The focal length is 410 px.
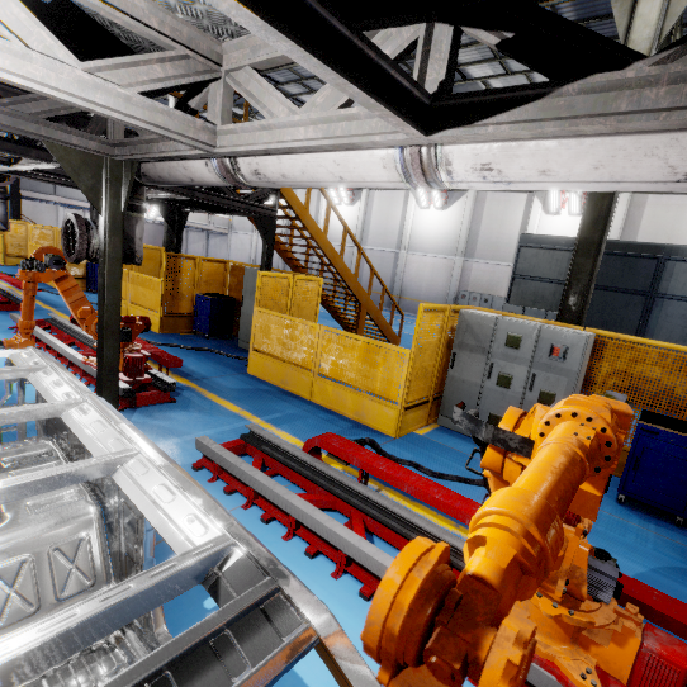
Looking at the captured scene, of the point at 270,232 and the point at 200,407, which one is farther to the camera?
the point at 270,232

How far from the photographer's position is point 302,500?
394 centimetres

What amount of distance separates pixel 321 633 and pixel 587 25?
13.6 m

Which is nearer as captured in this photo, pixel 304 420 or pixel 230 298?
pixel 304 420

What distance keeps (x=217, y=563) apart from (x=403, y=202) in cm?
2821

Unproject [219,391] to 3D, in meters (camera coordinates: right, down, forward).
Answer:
(-2.31, 0.91, 7.75)

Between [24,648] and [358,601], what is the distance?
9.87ft

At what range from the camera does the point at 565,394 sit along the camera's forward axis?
19.9 ft

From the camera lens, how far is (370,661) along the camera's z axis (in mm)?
2790

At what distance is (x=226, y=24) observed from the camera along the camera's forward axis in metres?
3.01

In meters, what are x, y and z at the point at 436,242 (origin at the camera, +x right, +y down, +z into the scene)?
(5.99, -6.39, 25.72)

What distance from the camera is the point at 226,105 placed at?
336 centimetres

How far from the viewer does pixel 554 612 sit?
2382 mm

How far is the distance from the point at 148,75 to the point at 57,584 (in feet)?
10.8

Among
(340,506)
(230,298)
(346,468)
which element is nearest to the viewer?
(340,506)

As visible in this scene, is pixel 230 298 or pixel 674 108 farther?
pixel 230 298

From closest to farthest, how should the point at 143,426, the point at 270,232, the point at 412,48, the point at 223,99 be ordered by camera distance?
the point at 412,48 → the point at 223,99 → the point at 143,426 → the point at 270,232

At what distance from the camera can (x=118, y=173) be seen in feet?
15.2

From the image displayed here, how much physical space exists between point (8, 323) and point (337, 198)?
927 inches

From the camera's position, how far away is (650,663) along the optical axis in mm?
2252

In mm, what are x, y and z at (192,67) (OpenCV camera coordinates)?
(-1140, -2088, 3193)

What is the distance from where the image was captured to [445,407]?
291 inches

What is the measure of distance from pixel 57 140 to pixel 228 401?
4382mm
